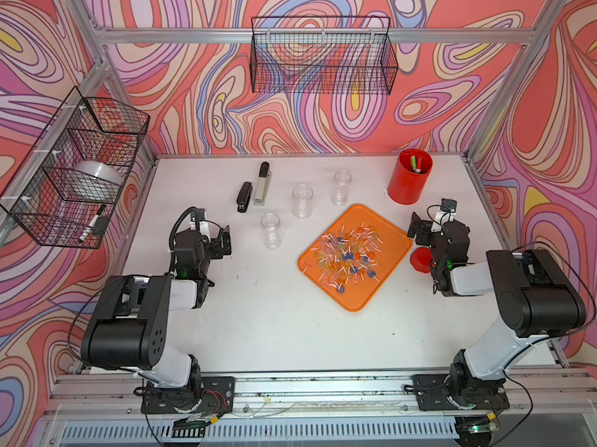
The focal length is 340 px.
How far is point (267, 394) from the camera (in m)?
0.761
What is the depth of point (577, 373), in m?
0.790
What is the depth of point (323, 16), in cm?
90.3
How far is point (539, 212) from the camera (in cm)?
93.6
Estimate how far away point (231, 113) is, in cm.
112.8
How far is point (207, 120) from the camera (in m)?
1.152
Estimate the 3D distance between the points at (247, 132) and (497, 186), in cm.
86.6
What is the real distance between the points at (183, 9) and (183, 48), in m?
0.108
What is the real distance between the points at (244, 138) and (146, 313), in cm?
81.6
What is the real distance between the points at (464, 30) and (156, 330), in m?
1.026
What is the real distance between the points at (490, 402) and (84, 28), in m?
1.322
